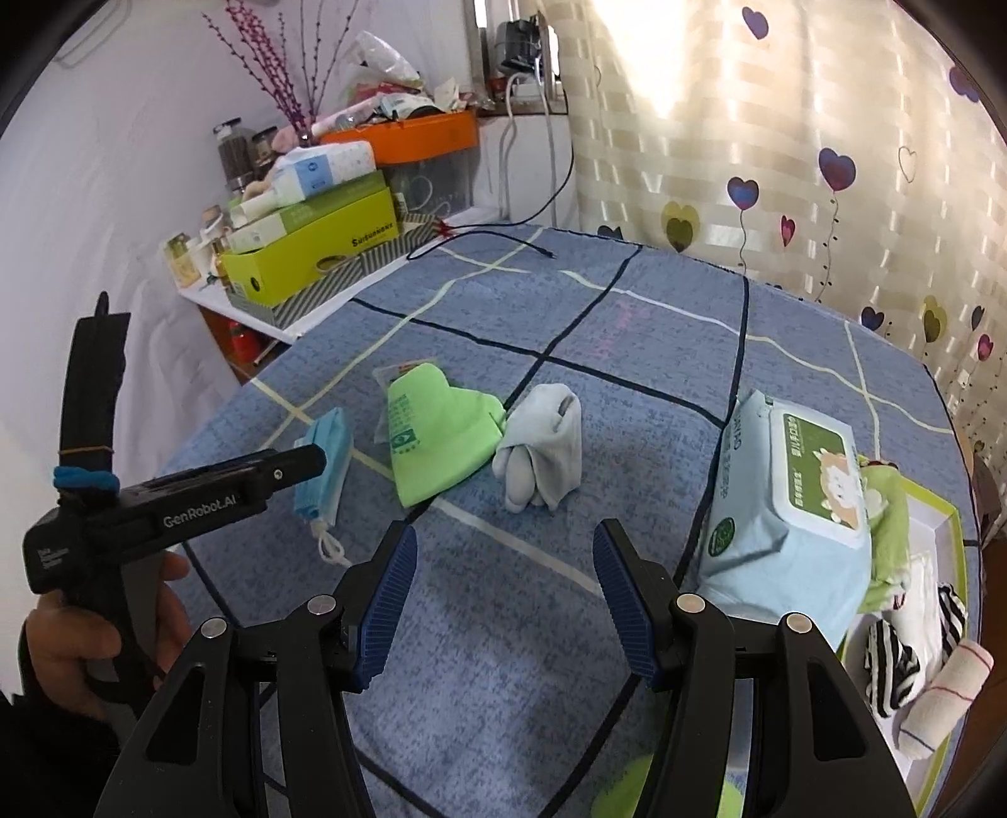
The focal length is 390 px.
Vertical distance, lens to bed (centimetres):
21.4
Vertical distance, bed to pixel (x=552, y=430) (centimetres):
4.3
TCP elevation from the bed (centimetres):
9.3
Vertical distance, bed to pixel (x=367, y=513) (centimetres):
0.0
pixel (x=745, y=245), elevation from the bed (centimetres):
3.8
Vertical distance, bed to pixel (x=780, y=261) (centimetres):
2.3
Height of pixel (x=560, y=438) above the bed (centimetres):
4.3
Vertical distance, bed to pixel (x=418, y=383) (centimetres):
3.2
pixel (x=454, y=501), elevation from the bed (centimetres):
0.0
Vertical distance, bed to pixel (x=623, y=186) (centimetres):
7.7
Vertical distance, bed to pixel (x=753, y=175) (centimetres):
14.5
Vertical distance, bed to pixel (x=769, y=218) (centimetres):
8.7
